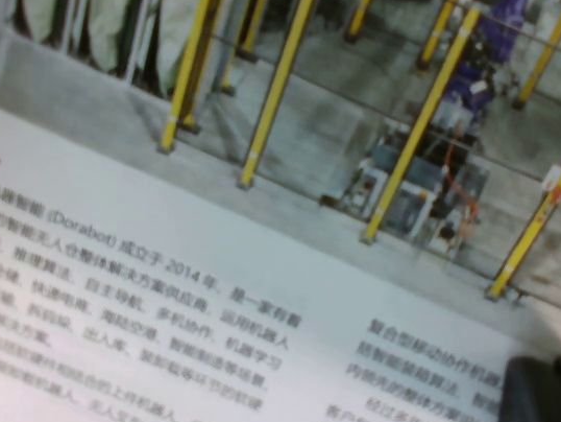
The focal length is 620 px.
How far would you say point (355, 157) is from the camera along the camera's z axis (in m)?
0.117

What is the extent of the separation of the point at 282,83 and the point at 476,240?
0.153 feet

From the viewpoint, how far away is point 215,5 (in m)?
0.115

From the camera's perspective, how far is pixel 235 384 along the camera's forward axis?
0.429 feet

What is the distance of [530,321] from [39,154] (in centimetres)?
10.1

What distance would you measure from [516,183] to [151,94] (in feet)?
0.228

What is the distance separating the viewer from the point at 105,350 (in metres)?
0.133

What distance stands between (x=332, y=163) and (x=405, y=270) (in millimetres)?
25

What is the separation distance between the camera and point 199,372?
0.430 ft

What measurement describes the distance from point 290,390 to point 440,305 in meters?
0.036

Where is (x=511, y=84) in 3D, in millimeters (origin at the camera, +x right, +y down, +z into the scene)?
(40, -22, 110)

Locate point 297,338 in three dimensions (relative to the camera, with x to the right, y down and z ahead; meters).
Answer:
(0.003, 0.026, 0.126)

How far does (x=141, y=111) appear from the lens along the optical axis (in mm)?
121

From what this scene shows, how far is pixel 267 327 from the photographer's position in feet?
0.416

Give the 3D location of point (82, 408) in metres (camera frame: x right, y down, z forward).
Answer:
(-0.043, 0.043, 0.137)

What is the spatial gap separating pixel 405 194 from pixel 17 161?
7.6 centimetres

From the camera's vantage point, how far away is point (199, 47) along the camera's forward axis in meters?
0.117

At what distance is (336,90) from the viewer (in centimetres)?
11.5
